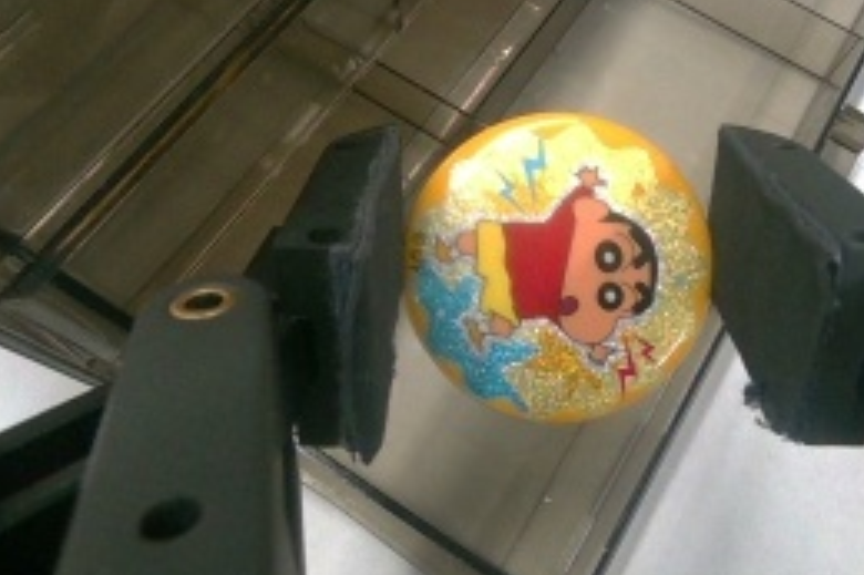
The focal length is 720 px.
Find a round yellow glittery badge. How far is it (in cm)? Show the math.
Location: (556, 227)
Endpoints: (558, 114), (558, 420)
Apparent span = 420 - 114 = 306 px
Physical span: about 3.9 cm
Distance = focal length * physical span / apparent span = 720 * 3.9 / 306 = 9.2 cm
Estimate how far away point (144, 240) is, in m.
0.10
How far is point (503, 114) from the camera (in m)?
0.18
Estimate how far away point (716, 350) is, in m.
0.16
